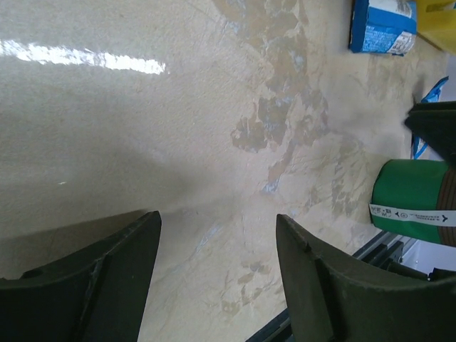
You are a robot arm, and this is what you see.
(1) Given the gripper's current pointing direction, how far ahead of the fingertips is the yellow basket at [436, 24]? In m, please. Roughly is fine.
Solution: approx. 0.28 m
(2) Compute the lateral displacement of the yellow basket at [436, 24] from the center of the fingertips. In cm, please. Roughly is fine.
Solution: 26 cm right
